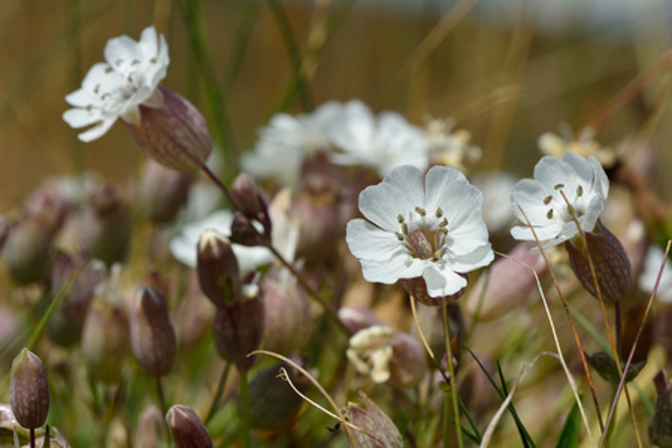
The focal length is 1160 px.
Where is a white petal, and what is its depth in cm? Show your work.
Position in the image: (393, 197)
Edge pixels: (368, 218), (421, 173)
Span in the image = √((421 - 368)² + (218 - 173)²) = 70 px
Actual span ≈ 1.1 cm
Depth = focal length × actual span / span in the image = 1160 × 1.1 / 70 = 18.2 cm
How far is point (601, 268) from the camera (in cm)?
18.2
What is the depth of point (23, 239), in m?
0.249
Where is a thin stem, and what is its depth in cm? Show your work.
Position in the image: (569, 320)
Edge pixels: (518, 206), (602, 433)
Span in the image = √((602 - 518)² + (433 - 206)²) = 242 px
Actual span ≈ 3.6 cm
Depth = focal length × actual span / span in the image = 1160 × 3.6 / 242 = 17.3 cm
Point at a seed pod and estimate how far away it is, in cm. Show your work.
Position in the image: (153, 332)
Edge pixels: (145, 287), (159, 375)
Span in the image = √((159 - 145)² + (375 - 287)²) = 89 px
Actual span ≈ 1.6 cm
Depth = focal length × actual span / span in the image = 1160 × 1.6 / 89 = 20.9 cm
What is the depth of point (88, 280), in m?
0.239
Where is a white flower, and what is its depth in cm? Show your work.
Position in the image: (421, 229)
Edge pixels: (347, 227), (487, 233)
Span in the image = √((487 - 347)² + (233 - 227)²) = 140 px
Actual span ≈ 2.2 cm
Depth = focal length × actual span / span in the image = 1160 × 2.2 / 140 = 18.2 cm
